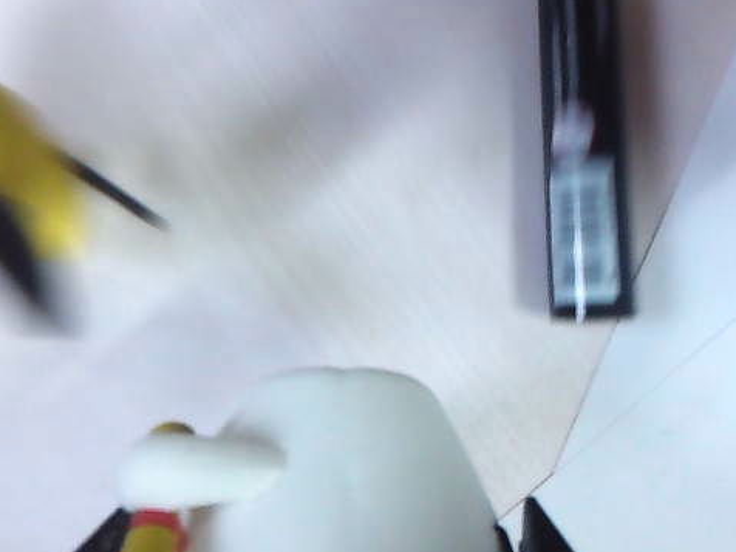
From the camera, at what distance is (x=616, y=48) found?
5.74 inches

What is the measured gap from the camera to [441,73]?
162mm

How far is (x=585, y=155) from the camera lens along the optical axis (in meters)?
0.145

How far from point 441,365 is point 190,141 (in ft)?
0.255

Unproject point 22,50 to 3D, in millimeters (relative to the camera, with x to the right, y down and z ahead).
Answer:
(-80, -53, 166)

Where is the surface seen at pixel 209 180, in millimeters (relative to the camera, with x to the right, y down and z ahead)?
(-37, -22, 164)

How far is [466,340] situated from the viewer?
0.528 feet

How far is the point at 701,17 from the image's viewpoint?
0.159 metres

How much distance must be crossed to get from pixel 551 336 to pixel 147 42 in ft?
0.380

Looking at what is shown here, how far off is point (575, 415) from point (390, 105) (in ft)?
0.272

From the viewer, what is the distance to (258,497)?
0.086 meters

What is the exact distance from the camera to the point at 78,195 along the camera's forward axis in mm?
162

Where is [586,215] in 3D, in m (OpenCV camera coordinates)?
(0.046, -0.013, 0.144)

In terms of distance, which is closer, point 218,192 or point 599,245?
point 599,245

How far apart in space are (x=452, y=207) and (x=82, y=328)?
0.089 metres

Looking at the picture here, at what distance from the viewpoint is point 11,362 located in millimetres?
165

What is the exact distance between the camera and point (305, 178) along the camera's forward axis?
16.3 cm

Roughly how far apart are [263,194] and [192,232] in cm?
1.9

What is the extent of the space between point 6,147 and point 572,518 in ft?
0.448
